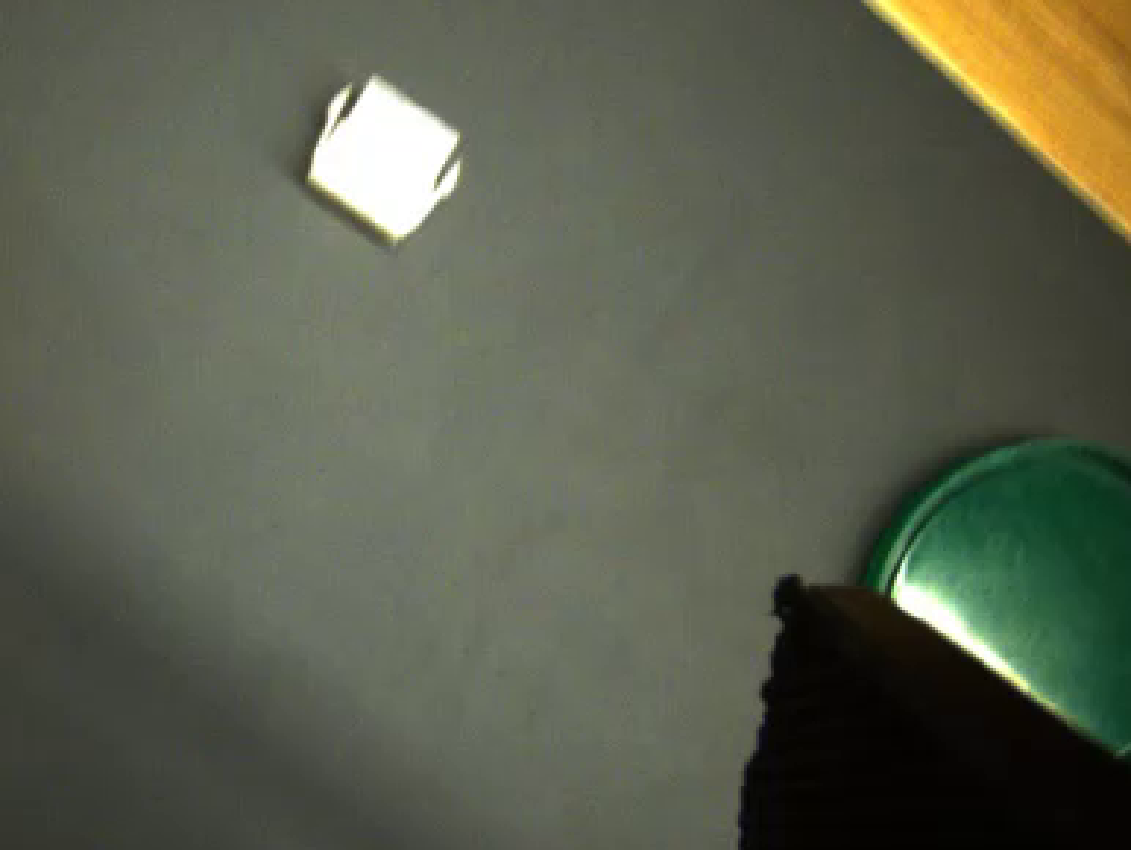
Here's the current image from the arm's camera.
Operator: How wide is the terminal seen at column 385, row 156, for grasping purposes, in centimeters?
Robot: 2.6cm
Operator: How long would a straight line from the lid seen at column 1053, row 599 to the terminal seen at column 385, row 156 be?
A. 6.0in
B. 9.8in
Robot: A
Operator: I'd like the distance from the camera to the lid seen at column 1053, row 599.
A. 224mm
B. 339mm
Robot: B
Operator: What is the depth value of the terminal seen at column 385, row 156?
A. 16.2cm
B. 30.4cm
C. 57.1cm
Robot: B
